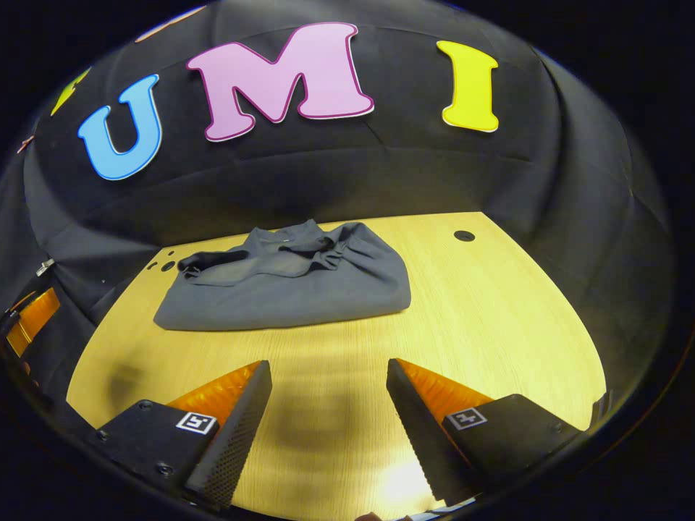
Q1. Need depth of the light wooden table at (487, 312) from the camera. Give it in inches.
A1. ~12.8 inches.

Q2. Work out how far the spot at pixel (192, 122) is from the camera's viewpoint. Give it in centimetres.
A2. ~33.5 centimetres.

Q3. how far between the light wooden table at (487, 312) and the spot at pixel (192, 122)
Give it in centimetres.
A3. ~70.7 centimetres.

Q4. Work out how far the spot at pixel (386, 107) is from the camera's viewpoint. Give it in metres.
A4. ~0.390 metres.

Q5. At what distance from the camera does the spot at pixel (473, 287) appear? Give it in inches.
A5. ~14.9 inches.

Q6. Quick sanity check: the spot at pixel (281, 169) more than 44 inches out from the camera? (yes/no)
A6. No.

